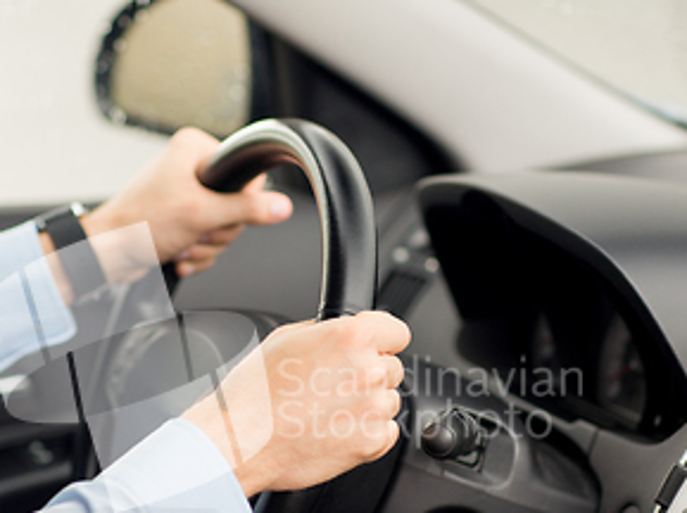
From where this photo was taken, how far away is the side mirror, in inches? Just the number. 58.6
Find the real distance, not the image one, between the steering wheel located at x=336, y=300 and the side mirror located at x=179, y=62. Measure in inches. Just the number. 29.2
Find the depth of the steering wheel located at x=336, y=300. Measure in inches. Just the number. 32.7
